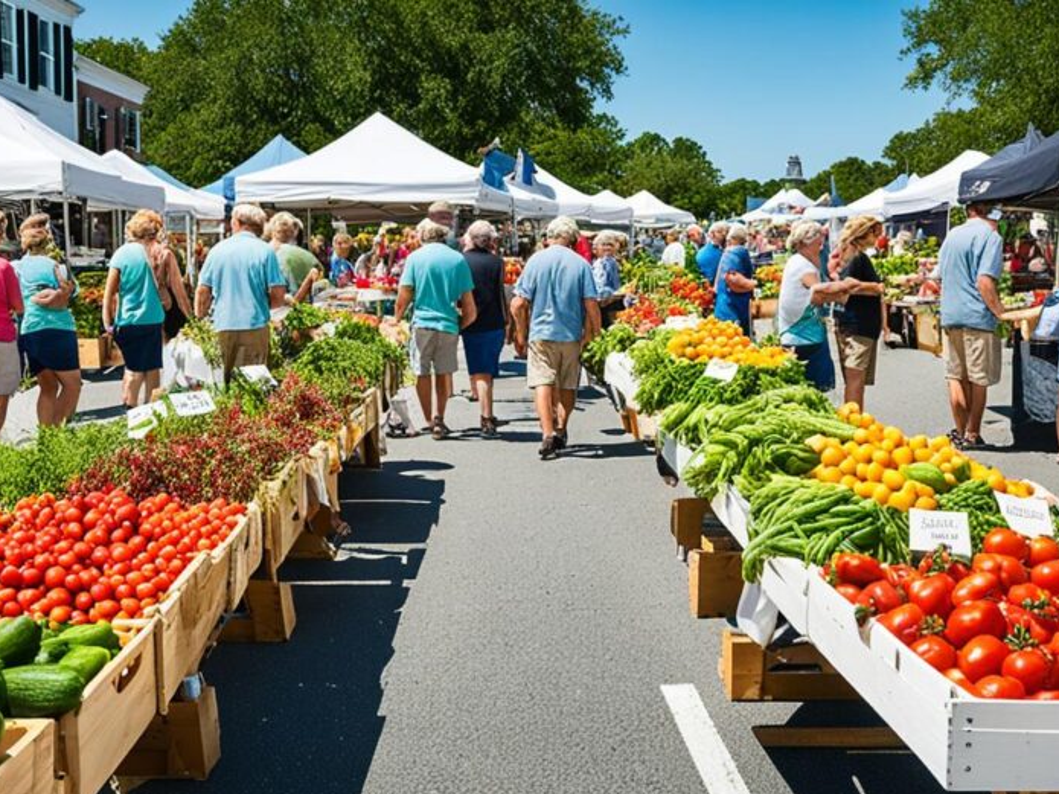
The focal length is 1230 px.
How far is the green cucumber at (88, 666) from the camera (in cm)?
316.1
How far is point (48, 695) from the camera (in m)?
2.869
